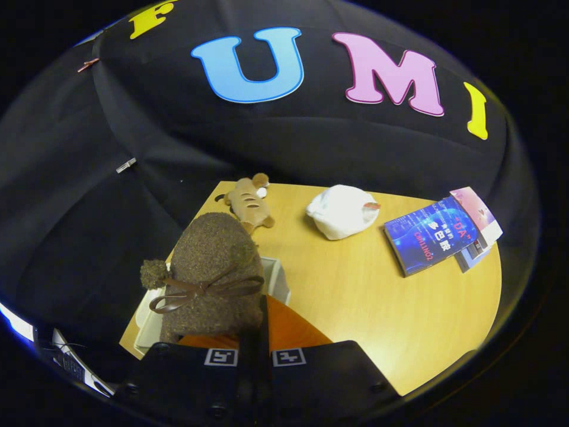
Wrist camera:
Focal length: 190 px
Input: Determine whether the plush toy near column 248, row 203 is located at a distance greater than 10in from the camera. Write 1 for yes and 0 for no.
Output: 1
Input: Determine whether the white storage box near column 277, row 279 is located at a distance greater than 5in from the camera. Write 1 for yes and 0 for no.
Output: 1
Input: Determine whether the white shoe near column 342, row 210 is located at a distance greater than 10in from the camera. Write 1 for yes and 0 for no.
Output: 1
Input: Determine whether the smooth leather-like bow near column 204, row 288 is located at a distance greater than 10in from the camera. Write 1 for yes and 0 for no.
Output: 0
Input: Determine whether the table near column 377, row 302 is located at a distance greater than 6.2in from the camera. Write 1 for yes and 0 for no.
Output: 1
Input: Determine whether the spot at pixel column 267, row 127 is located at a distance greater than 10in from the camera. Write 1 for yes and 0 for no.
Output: 1
